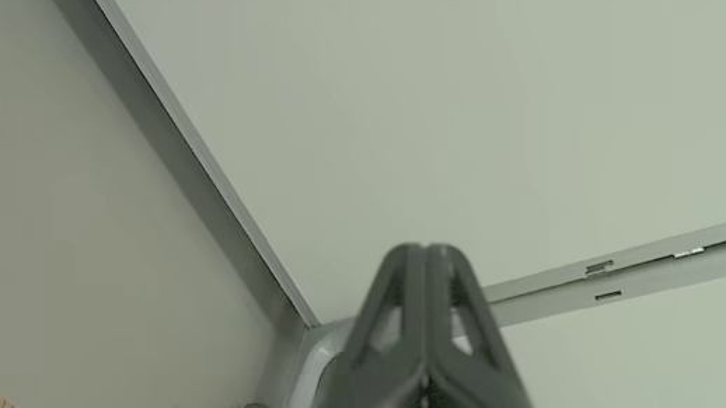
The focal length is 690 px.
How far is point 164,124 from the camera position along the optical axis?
93.5 cm

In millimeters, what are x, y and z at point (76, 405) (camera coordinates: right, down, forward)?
(-273, 194, 665)

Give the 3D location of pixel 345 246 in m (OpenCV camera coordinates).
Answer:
(-0.021, 0.056, 0.912)

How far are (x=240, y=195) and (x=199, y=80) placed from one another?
157 millimetres

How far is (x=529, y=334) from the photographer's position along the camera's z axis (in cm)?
94.9

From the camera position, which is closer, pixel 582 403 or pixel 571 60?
pixel 571 60

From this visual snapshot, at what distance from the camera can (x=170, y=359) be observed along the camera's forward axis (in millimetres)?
805

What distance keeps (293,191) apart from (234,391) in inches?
10.73

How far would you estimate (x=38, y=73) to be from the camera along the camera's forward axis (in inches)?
29.62

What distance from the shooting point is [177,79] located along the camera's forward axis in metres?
0.81

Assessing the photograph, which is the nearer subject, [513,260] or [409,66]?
[409,66]

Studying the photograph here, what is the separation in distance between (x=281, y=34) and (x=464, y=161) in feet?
0.84

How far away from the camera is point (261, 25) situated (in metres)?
0.76

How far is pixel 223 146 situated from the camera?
85.4 centimetres

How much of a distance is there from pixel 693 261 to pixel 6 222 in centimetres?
78.5

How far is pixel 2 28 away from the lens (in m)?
0.72

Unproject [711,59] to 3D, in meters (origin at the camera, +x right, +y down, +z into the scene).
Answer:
(0.370, -0.154, 0.713)

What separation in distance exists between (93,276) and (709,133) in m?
0.69

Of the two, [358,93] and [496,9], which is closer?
[496,9]

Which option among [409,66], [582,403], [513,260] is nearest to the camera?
[409,66]

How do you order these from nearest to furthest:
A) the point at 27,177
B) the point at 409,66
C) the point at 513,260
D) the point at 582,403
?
the point at 27,177, the point at 409,66, the point at 513,260, the point at 582,403

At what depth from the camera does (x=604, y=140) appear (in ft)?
2.56

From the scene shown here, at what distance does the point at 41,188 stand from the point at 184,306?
0.23 m
